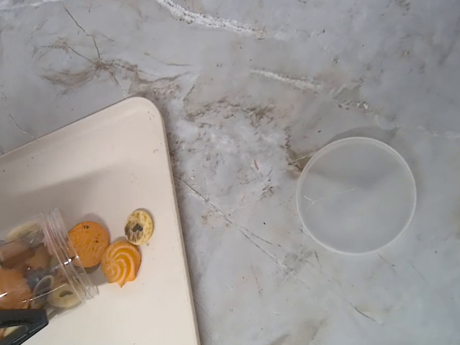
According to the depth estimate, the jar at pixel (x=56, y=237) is 28 centimeters from the camera.
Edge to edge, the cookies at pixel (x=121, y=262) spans 4 centimeters.
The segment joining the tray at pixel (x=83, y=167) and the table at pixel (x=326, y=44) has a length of 26 centimeters.
